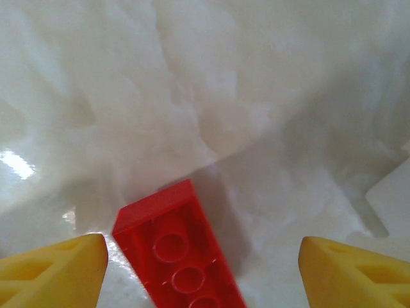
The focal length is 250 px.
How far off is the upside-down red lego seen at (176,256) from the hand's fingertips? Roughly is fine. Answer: 0.01m
